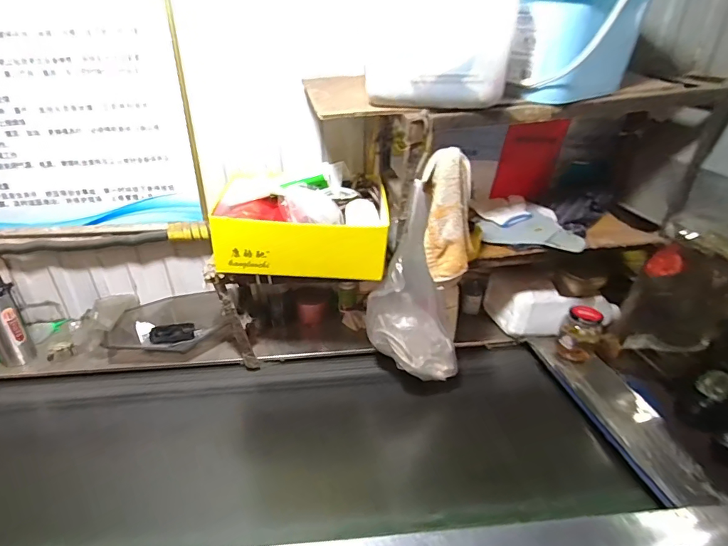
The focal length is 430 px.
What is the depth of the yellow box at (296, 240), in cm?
90.2
